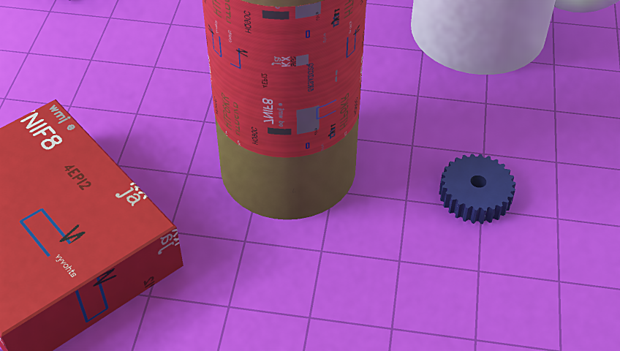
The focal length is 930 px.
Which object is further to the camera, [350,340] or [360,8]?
[350,340]

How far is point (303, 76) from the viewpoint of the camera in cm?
33.1

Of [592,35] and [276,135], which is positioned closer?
[276,135]

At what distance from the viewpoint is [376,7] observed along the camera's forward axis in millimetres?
484

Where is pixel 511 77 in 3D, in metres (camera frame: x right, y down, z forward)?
(0.098, -0.048, 0.450)

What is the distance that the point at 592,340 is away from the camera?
35.6cm

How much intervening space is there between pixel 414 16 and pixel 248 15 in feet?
0.56

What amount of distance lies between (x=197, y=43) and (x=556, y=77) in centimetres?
17.7

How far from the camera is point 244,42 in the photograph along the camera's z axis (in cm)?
32.2

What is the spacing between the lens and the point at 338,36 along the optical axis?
1.064ft

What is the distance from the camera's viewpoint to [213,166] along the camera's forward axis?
413 millimetres

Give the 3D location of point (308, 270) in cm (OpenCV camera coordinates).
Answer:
(0.0, 3.8, 37.7)

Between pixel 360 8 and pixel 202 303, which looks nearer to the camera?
pixel 360 8

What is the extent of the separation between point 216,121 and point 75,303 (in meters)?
0.09

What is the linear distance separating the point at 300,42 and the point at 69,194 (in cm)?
11.6

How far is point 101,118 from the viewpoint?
431mm

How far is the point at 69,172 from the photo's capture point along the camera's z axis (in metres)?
0.37

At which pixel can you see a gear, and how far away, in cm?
(477,189), 39.3 cm
